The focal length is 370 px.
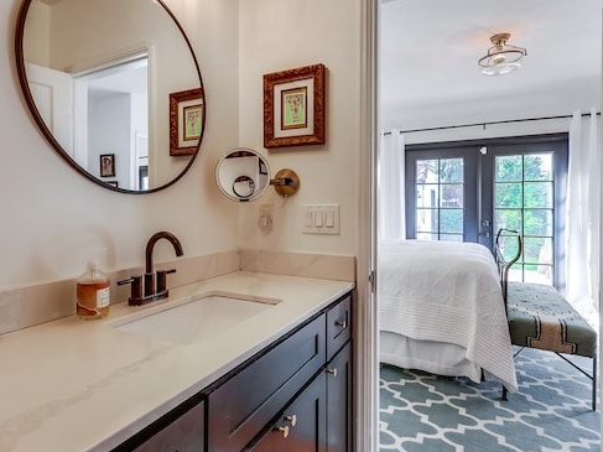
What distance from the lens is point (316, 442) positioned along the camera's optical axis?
3.54 feet

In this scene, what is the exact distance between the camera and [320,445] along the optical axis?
1.10 meters

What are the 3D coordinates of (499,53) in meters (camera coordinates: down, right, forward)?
(-1.29, 1.47, 2.93)

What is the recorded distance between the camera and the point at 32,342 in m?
0.75

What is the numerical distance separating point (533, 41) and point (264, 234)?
270cm

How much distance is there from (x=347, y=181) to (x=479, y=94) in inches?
142

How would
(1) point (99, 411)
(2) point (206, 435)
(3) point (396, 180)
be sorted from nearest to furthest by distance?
(1) point (99, 411) < (2) point (206, 435) < (3) point (396, 180)

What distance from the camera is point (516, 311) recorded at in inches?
93.9

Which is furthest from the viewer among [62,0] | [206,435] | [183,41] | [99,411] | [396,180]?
[396,180]

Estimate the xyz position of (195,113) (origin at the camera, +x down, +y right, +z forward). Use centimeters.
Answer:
(-44, -42, 141)

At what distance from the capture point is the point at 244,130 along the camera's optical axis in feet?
5.44

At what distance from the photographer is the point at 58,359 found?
2.19ft

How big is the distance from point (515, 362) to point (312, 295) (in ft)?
7.64

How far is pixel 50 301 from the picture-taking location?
35.1 inches

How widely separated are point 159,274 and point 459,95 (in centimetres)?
420

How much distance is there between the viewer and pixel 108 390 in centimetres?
56

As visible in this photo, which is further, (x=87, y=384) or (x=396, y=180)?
(x=396, y=180)

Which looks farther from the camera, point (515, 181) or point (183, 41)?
point (515, 181)

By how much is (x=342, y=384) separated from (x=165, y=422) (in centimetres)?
88

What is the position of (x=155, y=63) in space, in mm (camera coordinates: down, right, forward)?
(-561, -507, 1243)

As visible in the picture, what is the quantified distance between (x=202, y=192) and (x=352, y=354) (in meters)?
0.85

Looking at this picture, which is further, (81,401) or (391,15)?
(391,15)

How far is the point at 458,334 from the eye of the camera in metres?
2.41
